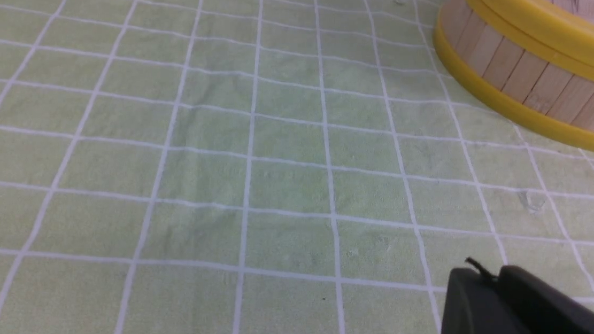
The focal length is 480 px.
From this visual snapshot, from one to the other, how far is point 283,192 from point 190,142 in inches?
2.47

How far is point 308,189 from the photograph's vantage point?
27.4cm

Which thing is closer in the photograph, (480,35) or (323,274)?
(323,274)

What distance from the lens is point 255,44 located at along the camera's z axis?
0.368 meters

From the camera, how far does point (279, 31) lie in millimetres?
388

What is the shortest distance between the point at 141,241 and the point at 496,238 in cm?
19.4

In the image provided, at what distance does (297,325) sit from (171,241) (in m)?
0.072

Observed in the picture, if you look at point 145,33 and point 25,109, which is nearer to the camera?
point 25,109

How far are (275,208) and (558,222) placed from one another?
17.6cm

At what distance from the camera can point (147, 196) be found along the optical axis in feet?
0.813

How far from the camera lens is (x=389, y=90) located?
361 millimetres

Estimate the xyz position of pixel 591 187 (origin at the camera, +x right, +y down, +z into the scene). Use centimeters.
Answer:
(19.8, 1.4, 32.5)

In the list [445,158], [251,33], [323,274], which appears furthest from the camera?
[251,33]

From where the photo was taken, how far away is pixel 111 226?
0.759ft

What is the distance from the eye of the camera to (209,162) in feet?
0.897

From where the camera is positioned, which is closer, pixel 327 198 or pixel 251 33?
pixel 327 198

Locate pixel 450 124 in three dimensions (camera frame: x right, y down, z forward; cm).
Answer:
(11.0, -3.0, 34.5)

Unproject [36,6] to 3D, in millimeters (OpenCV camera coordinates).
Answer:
(-184, -114, 347)

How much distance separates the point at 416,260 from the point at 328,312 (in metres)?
0.061

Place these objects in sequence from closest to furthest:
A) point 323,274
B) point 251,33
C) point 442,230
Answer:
1. point 323,274
2. point 442,230
3. point 251,33

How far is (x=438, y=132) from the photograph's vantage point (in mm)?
335

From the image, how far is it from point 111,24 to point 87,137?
118mm

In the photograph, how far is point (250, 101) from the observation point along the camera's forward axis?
0.319 metres
